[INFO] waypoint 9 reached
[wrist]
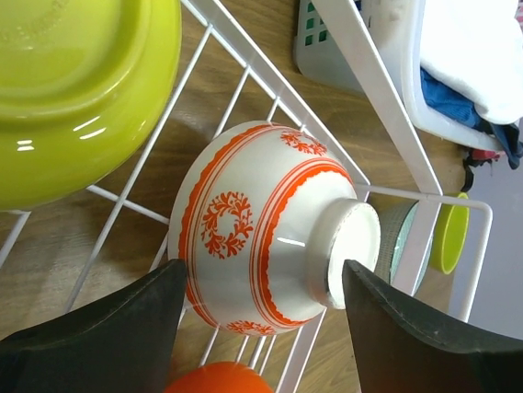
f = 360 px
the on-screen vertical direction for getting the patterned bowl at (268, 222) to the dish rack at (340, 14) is up
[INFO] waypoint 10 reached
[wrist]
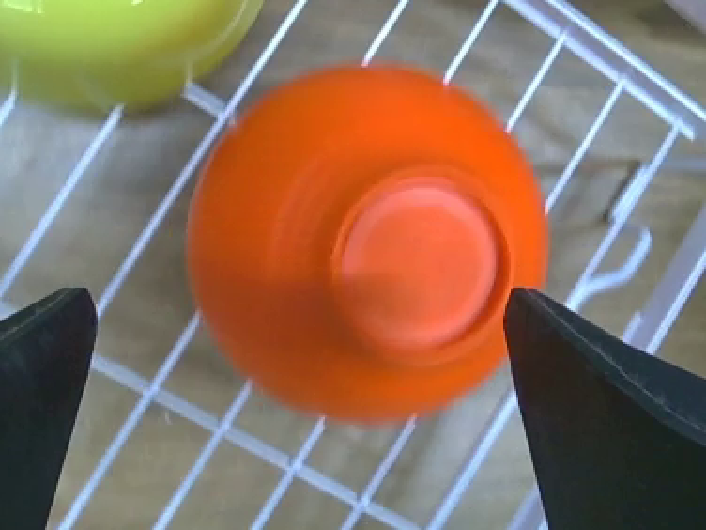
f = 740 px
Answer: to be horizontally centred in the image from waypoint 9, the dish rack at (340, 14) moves left.
